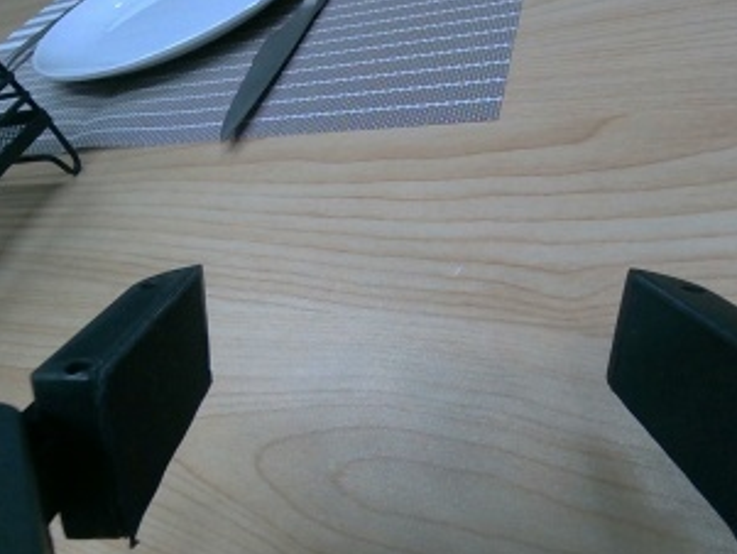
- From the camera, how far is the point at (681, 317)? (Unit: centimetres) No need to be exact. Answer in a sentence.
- I'd estimate 8 cm.
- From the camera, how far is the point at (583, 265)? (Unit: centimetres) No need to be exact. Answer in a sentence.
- I'd estimate 14 cm.
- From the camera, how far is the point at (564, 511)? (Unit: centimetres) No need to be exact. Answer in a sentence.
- I'd estimate 11 cm.
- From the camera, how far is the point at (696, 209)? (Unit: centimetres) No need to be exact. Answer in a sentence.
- I'd estimate 14 cm.
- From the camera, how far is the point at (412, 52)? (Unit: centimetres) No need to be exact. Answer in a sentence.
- I'd estimate 23 cm.
